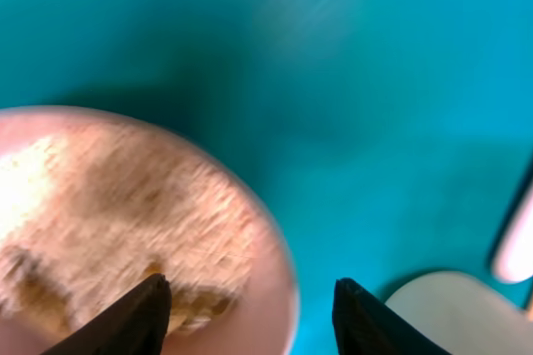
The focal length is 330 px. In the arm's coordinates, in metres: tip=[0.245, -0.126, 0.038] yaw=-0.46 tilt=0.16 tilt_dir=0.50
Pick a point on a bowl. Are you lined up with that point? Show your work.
Bowl: at (277, 259)
Spot straight below the gripper: (243, 238)
Error right in the picture: about 0.014 m
Error up in the picture: about -0.009 m
Picture right, in the arm's axes = (cos(yaw), sin(yaw)) = (cos(-0.46), sin(-0.46)) = (0.896, -0.444)
Picture up, in the arm's axes = (-sin(yaw), cos(yaw)) = (0.444, 0.896)
Move = error right * picture right + error up * picture up = 0.014 * (0.896, -0.444) + (-0.009) * (0.444, 0.896) = (0.009, -0.014) m
Target = tip + move = (0.245, -0.126) + (0.009, -0.014) = (0.254, -0.140) m
Distance to move = sqrt(0.009^2 + (-0.014)^2) = 0.017 m
Lined up (within 0.02 m)? 0.017 < 0.02, so yes
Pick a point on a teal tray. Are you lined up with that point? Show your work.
Teal tray: at (362, 115)
Spot straight below the gripper: (243, 238)
Error right in the picture: about 0.048 m
Error up in the picture: about 0.045 m
Picture right, in the arm's axes = (cos(yaw), sin(yaw)) = (cos(-0.46), sin(-0.46)) = (0.896, -0.444)
Picture up, in the arm's axes = (-sin(yaw), cos(yaw)) = (0.444, 0.896)
Move = error right * picture right + error up * picture up = 0.048 * (0.896, -0.444) + 0.045 * (0.444, 0.896) = (0.063, 0.019) m
Target = tip + move = (0.245, -0.126) + (0.063, 0.019) = (0.308, -0.107) m
Distance to move = sqrt(0.063^2 + 0.019^2) = 0.066 m
Lined up (within 0.02 m)? 0.066 >= 0.02, so no
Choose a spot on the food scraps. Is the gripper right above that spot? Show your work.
Food scraps: at (113, 209)
Spot straight below the gripper: (243, 238)
Error right in the picture: about -0.044 m
Error up in the picture: about 0.015 m
Picture right, in the arm's axes = (cos(yaw), sin(yaw)) = (cos(-0.46), sin(-0.46)) = (0.896, -0.444)
Picture up, in the arm's axes = (-sin(yaw), cos(yaw)) = (0.444, 0.896)
Move = error right * picture right + error up * picture up = -0.044 * (0.896, -0.444) + 0.015 * (0.444, 0.896) = (-0.033, 0.033) m
Target = tip + move = (0.245, -0.126) + (-0.033, 0.033) = (0.212, -0.093) m
Distance to move = sqrt((-0.033)^2 + 0.033^2) = 0.047 m
Lined up (within 0.02 m)? 0.047 >= 0.02, so no
